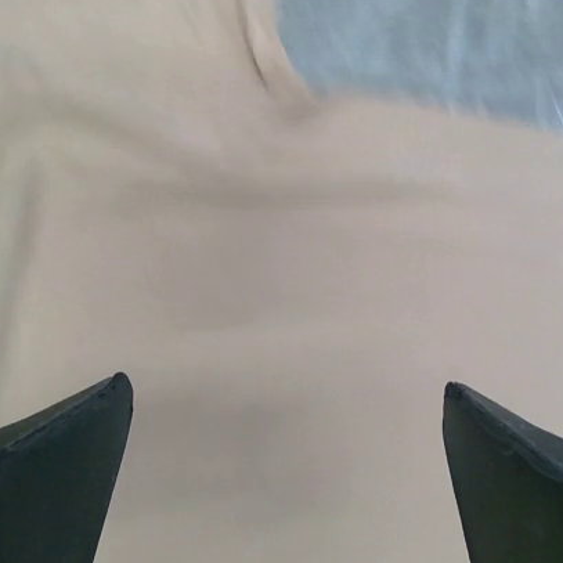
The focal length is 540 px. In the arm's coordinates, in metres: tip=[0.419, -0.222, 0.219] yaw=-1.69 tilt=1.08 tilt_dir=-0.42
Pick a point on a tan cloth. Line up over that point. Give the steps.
Tan cloth: pixel (116, 188)
Where the gripper would land: (136, 391)
Gap right in the picture ≈ -0.019 m
Gap up in the picture ≈ 0.123 m
Picture right, in the arm's axes = (cos(yaw), sin(yaw)) = (cos(-1.69), sin(-1.69)) = (-0.119, -0.993)
Picture up, in the arm's axes = (-sin(yaw), cos(yaw)) = (0.993, -0.119)
Move = gap right * picture right + gap up * picture up = -0.019 * (-0.119, -0.993) + 0.123 * (0.993, -0.119) = (0.124, 0.004) m
New position = tip + move = (0.419, -0.222) + (0.124, 0.004) = (0.543, -0.218) m
Length of the move = sqrt(0.124^2 + 0.004^2) = 0.124 m
Lined up before the move (within 0.02 m)? 0.124 >= 0.02, so no
